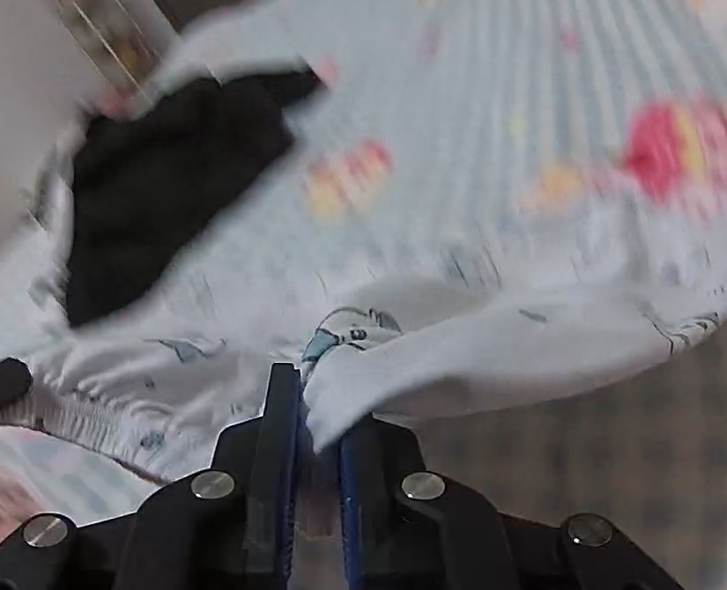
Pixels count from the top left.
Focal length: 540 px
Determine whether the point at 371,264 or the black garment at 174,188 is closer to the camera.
point at 371,264
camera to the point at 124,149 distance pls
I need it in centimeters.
63.7
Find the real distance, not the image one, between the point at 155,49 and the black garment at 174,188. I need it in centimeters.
261.2
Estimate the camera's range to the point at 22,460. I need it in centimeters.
49.3
